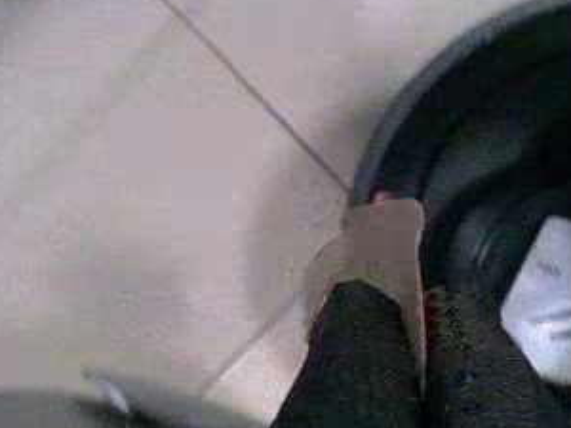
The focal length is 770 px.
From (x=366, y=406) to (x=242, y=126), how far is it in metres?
0.653

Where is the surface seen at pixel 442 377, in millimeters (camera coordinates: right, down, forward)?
(14, 15, 68)

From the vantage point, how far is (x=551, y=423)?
64mm

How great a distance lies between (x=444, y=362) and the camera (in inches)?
2.73

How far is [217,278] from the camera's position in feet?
2.253

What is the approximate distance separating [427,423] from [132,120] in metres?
0.723

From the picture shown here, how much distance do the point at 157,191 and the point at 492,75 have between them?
41.0cm

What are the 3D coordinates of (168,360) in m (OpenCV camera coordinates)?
(-0.101, 0.130, 0.689)

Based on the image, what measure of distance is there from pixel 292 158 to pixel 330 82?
0.075 meters

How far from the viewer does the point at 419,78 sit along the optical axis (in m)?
0.376

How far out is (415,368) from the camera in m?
0.072

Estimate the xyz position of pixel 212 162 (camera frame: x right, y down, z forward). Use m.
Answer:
(-0.064, -0.046, 0.715)

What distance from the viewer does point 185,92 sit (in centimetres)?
74.5

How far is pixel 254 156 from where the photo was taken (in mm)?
699

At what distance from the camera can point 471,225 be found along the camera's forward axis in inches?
21.15

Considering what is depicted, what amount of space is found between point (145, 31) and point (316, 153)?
0.760 ft

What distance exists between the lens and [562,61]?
396mm
